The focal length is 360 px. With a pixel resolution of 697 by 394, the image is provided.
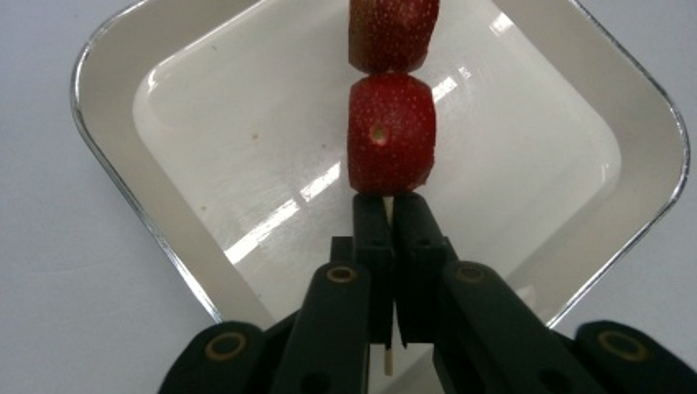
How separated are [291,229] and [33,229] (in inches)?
3.18

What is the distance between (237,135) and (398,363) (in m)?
0.09

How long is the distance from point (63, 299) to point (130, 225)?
0.03m

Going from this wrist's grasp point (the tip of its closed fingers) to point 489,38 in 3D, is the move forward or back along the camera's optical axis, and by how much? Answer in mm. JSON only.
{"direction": "forward", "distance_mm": 20}

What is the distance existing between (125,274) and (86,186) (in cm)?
3.2

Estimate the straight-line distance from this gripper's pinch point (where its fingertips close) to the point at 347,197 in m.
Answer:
0.01

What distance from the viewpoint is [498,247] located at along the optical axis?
0.12 metres

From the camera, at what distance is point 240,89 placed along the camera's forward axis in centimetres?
12.2

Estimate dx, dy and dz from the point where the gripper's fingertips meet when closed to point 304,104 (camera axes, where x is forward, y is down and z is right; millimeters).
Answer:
(9, -39, -25)

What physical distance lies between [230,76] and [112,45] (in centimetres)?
3.5

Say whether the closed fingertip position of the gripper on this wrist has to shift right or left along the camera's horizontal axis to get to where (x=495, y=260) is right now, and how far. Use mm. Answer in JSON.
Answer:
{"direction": "right", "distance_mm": 39}

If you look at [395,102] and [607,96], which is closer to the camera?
[395,102]

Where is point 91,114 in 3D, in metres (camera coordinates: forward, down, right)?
(0.103, -0.024, -0.075)

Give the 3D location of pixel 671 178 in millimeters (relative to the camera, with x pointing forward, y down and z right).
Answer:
(112, -6, 102)

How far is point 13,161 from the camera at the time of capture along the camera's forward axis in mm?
115

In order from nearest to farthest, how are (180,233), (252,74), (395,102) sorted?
(395,102) < (180,233) < (252,74)

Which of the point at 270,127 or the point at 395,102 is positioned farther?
the point at 270,127

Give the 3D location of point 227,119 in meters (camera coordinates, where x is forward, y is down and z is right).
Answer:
(0.120, -0.026, -0.041)

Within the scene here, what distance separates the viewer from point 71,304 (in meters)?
0.11

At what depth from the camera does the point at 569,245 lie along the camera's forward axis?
119 millimetres

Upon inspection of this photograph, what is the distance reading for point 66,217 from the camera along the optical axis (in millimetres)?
112

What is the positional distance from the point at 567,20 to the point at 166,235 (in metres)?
0.15

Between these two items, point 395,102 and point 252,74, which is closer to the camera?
point 395,102

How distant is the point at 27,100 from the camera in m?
0.12

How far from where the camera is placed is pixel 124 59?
11.2cm

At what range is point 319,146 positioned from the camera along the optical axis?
0.12 meters

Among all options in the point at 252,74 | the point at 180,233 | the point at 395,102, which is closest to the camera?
the point at 395,102
